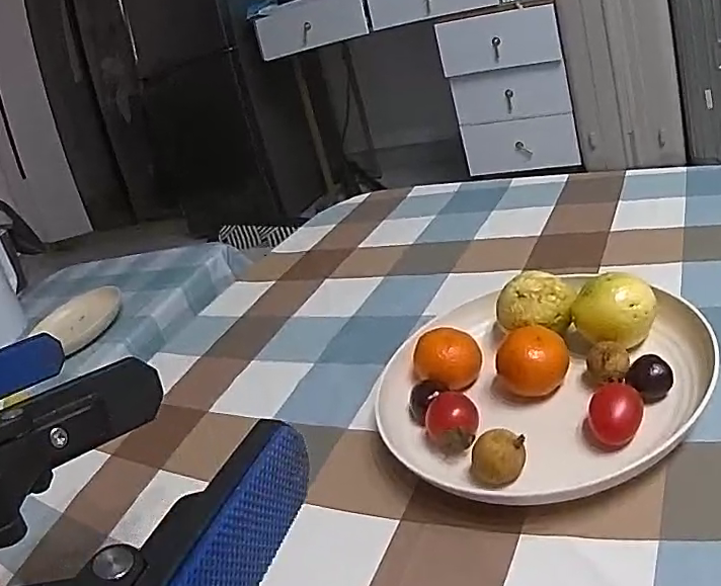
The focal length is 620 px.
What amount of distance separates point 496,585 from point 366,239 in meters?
0.465

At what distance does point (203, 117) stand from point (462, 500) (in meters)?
2.252

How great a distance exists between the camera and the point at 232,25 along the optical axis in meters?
2.040

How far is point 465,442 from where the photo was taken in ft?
1.111

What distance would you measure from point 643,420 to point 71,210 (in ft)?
11.048

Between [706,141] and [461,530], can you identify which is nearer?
[461,530]

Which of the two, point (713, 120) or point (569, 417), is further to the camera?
point (713, 120)

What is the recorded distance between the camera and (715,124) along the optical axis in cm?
156.1

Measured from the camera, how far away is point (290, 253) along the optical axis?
0.723 metres

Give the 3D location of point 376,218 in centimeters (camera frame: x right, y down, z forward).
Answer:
(1.8, -8.8, 73.6)

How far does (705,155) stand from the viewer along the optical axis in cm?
162.2

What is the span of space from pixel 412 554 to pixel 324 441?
119mm

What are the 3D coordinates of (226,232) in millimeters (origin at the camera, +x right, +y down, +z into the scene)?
(-554, -234, 2483)

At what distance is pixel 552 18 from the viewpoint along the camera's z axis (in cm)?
161.1

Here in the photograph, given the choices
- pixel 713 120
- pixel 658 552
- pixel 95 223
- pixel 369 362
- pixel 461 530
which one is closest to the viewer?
pixel 658 552

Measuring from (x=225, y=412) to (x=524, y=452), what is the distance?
9.87 inches

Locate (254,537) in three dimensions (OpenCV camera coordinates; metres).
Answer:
(-0.020, 0.041, 0.100)

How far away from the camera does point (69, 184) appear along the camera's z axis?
305.5 cm

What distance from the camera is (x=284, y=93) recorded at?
223.9cm

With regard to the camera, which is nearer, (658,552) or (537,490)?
(658,552)

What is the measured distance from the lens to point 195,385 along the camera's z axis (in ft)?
1.715

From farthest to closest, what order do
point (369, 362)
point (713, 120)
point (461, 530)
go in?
1. point (713, 120)
2. point (369, 362)
3. point (461, 530)

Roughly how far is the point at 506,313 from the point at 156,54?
232.4 centimetres
